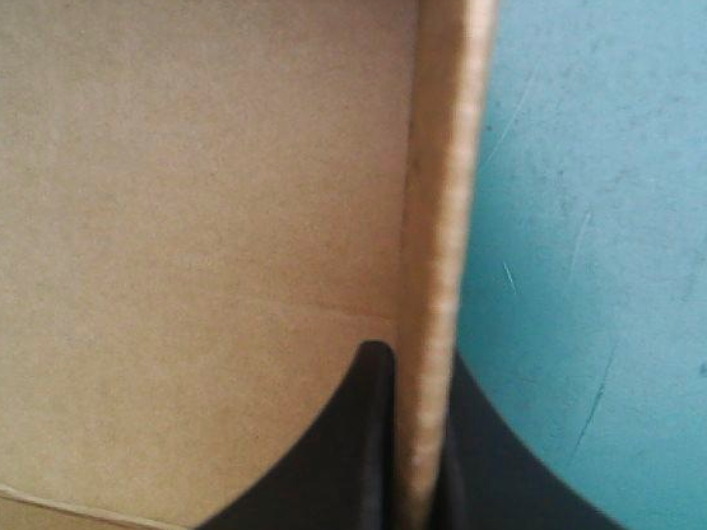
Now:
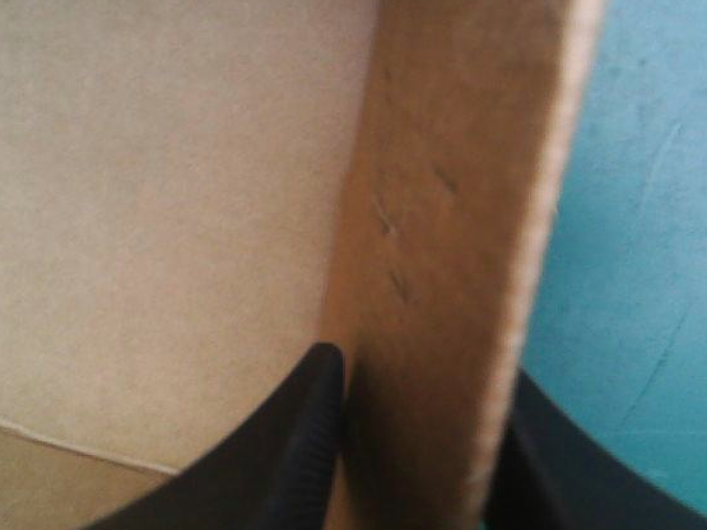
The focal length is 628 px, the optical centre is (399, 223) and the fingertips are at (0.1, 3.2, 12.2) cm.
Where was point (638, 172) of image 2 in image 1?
[566, 248]
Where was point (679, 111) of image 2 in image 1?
[589, 204]
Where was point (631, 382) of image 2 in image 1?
[579, 412]
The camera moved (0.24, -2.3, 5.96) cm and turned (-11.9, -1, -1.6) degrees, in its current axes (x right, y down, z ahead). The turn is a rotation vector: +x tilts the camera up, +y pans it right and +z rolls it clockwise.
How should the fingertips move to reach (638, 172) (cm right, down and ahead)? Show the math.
Same point in image 1: (566, 248)
Lens distortion: small
Without the rotation = (566, 248) rotated by (11.9, 1, 1.6) degrees = (581, 121)
Shift in x = 581 - 638 = -57 px
Pixels from centre = 581 - 399 = 182 px
Depth = (focal length * move right - pixels from centre * move ahead) / shift = (628 * 0.24 - 182 * 5.96) / (-57) = (150.72 - 1084.72) / (-57) = -934 / (-57) = 16.4 cm
Right of the camera = (x - centre x) * depth / focal length = (638 - 399) * 16.4 / 628 = 6.2 cm
Down from the camera = (y - centre y) * depth / focal length = (172 - 223) * 16.4 / 628 = -1.3 cm
Offset = (right, down, depth) - fingertips = (6.2, -1.3, 16.4) - (0.1, 3.2, 12.2) = (6.1, -4.5, 4.2) cm
Would the fingertips close on that exact spot? no
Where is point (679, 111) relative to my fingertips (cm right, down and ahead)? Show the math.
Same point in image 1: (589, 204)
Lens distortion: small
Without the rotation = (589, 204) rotated by (11.9, 1, 1.6) degrees = (609, 76)
Shift in x = 609 - 679 = -70 px
Pixels from centre = 609 - 399 = 210 px
Depth = (focal length * move right - pixels from centre * move ahead) / shift = (628 * 0.24 - 210 * 5.96) / (-70) = (150.72 - 1251.6) / (-70) = -1100.88 / (-70) = 15.7 cm
Right of the camera = (x - centre x) * depth / focal length = (679 - 399) * 15.7 / 628 = 7.0 cm
Down from the camera = (y - centre y) * depth / focal length = (111 - 223) * 15.7 / 628 = -2.8 cm
Offset = (right, down, depth) - fingertips = (7.0, -2.8, 15.7) - (0.1, 3.2, 12.2) = (6.9, -6.0, 3.5) cm
Would the fingertips close on that exact spot? no
